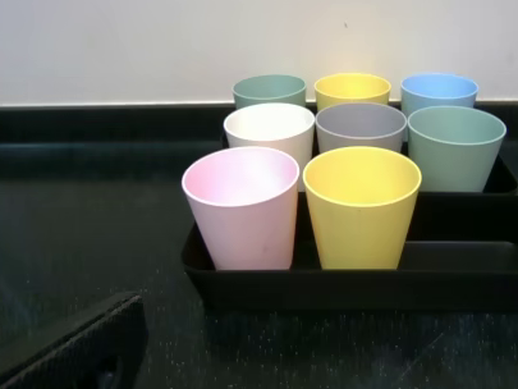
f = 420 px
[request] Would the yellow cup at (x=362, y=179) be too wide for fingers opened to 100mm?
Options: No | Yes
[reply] No
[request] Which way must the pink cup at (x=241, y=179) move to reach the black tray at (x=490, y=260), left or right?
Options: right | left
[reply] right
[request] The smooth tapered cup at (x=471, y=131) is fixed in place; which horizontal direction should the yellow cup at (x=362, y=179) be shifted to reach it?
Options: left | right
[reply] right
